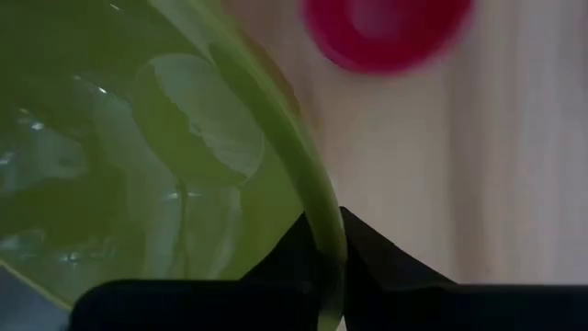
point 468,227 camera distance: 28 centimeters
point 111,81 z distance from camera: 13 centimeters
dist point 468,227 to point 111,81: 30 centimeters
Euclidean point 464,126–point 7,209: 31 centimeters
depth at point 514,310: 3 centimeters
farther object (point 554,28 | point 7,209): point 554,28
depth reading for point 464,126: 26 centimeters
